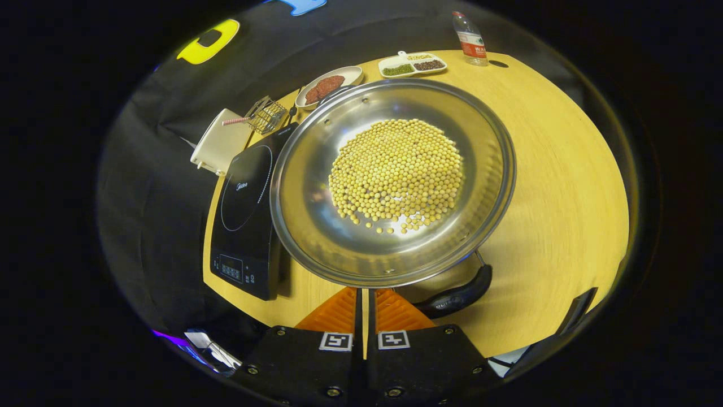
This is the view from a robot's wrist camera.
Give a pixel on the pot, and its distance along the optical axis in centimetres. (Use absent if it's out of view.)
(316, 226), 19.8 cm
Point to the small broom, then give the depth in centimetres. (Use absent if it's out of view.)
absent
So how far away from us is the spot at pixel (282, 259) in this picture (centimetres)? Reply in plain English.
As far as I can tell, the spot at pixel (282, 259) is 27.4 cm from the camera.
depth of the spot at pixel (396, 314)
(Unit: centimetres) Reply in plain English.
The distance between the lens and the spot at pixel (396, 314) is 8.8 cm.
